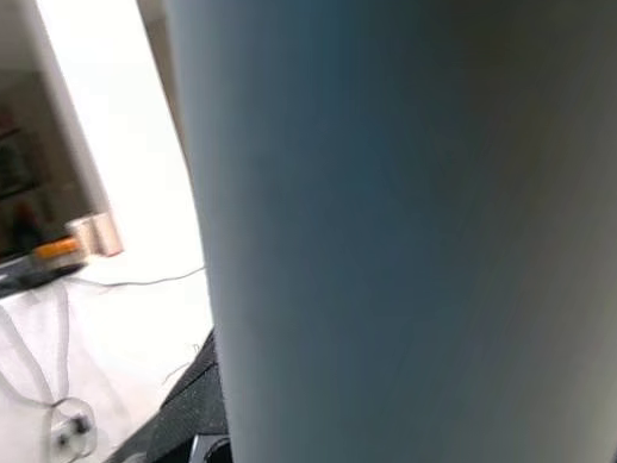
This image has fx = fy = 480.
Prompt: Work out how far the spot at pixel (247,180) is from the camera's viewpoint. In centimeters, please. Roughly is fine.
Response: about 5 centimeters

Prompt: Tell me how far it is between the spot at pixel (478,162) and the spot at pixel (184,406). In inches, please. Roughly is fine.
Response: about 2 inches

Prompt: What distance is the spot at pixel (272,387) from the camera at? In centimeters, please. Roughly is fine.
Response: about 5 centimeters

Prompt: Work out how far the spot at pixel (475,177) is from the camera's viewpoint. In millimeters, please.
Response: about 41 millimeters

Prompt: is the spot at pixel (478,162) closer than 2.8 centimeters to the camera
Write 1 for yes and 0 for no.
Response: 0

